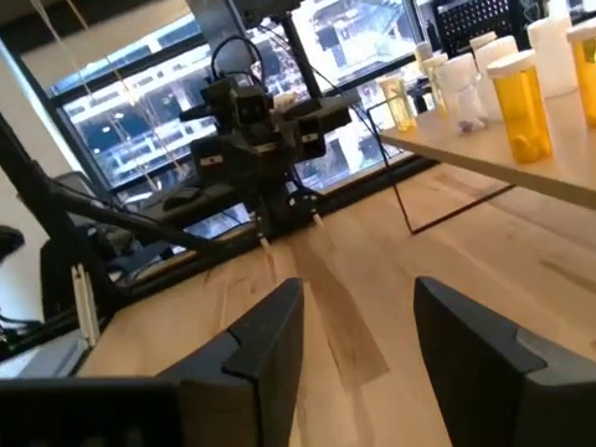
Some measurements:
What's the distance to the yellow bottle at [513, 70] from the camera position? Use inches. About 8.6 inches from the camera.
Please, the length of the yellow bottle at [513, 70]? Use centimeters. It's about 6.3 centimeters long.
